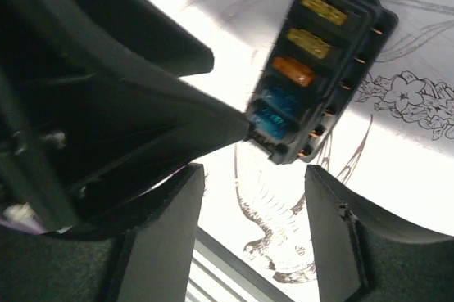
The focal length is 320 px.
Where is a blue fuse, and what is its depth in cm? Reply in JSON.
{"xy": [267, 121], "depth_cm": 16.6}
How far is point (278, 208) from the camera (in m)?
0.229
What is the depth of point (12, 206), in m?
0.101
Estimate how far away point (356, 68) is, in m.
0.158
